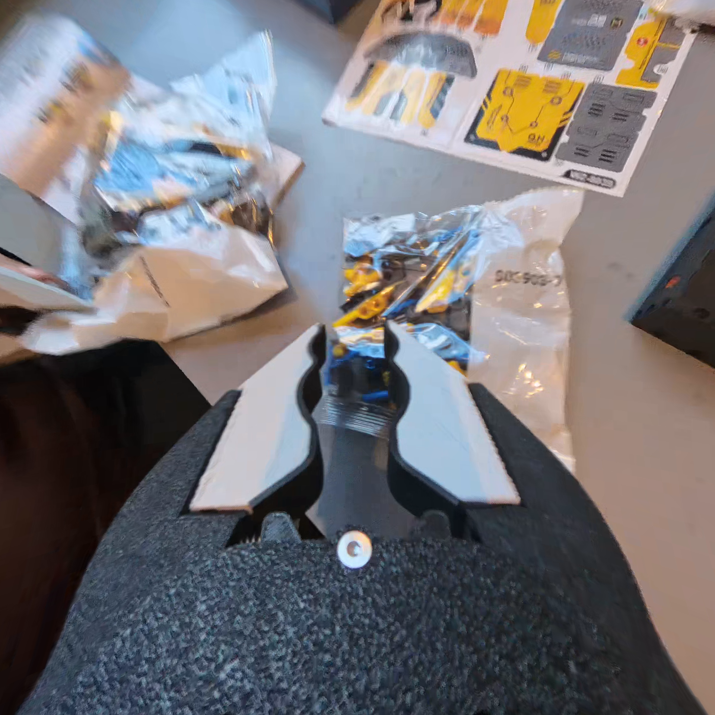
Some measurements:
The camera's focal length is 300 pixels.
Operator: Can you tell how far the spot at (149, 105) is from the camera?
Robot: about 195 millimeters
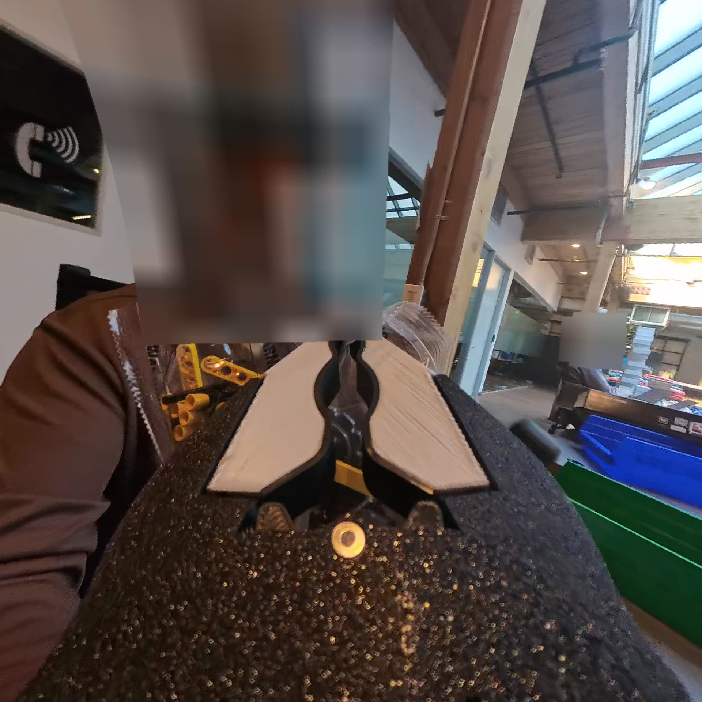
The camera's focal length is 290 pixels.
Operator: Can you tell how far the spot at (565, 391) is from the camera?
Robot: about 999 millimeters
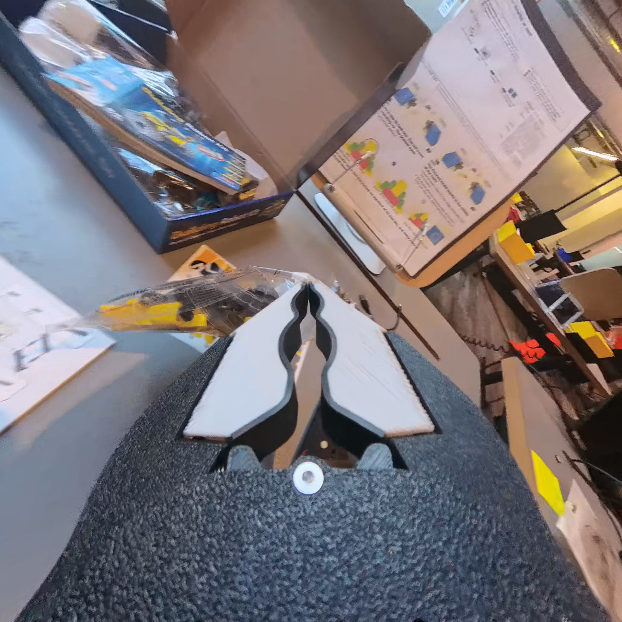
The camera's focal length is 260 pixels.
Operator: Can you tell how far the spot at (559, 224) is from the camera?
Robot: about 2713 millimeters
